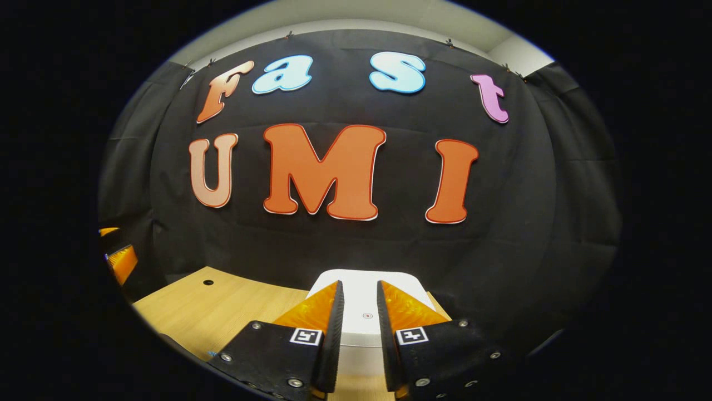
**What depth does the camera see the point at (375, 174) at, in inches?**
19.1 in

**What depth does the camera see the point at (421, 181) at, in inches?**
19.4 in

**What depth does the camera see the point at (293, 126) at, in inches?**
17.4 in

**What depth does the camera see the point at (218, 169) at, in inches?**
18.6 in

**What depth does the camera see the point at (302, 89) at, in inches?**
16.4 in

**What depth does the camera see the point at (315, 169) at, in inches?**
18.7 in

